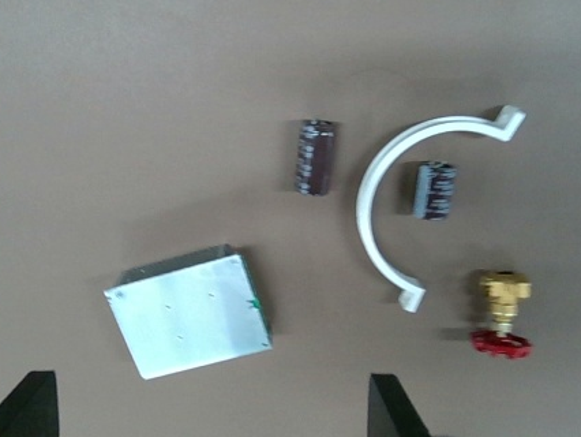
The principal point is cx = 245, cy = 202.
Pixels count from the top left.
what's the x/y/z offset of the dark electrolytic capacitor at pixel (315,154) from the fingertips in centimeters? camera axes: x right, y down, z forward (6.9, -10.2, 27.8)
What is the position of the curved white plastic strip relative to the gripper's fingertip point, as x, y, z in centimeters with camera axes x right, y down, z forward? (22.3, -12.4, 26.9)
